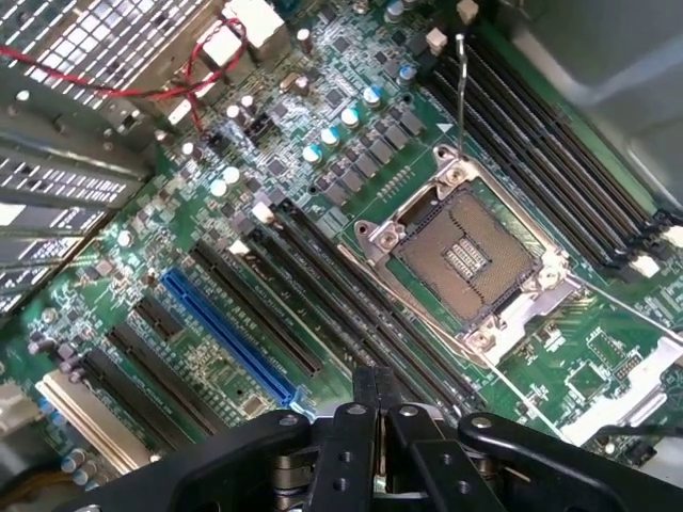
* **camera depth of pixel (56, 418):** 22 centimetres
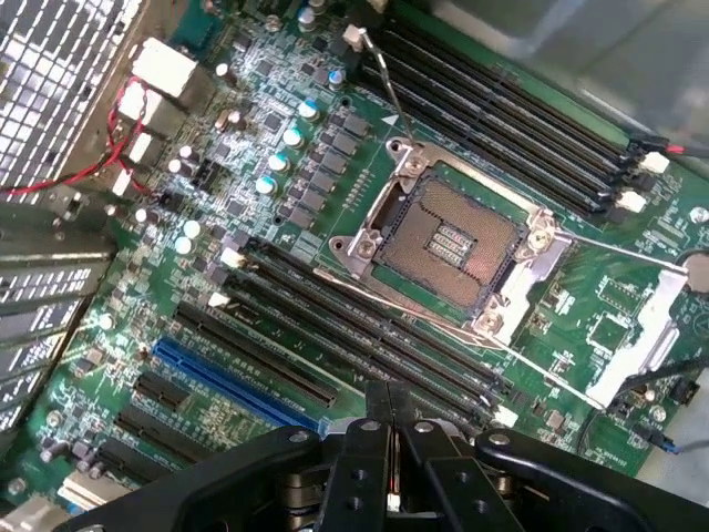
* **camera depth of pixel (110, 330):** 22 centimetres
